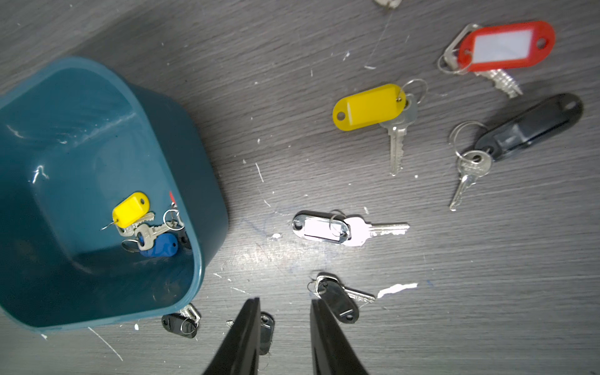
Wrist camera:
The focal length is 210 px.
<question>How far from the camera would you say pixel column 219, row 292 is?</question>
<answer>Approximately 22.7 cm.</answer>
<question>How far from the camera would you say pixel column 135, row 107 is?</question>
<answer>Approximately 11.7 cm.</answer>
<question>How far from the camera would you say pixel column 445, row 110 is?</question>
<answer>Approximately 14.2 cm.</answer>
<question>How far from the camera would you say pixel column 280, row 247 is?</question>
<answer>Approximately 19.7 cm.</answer>
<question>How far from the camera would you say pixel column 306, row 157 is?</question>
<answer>Approximately 17.1 cm.</answer>
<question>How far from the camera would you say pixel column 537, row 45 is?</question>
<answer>Approximately 12.3 cm.</answer>
